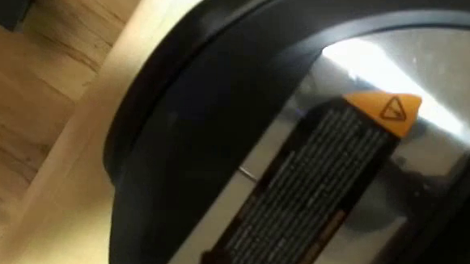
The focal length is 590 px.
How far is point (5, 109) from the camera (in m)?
1.30
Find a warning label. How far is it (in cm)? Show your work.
Location: (334, 152)
Opposite edges: (264, 174), (339, 227)
Apparent size = √((339 - 264)² + (227 - 174)²) = 92 px
True size ≈ 3.5 cm
Distance = focal length · true size / apparent size = 590 · 3.5 / 92 = 22.4 cm
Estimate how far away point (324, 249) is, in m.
0.23
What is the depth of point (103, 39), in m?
1.24
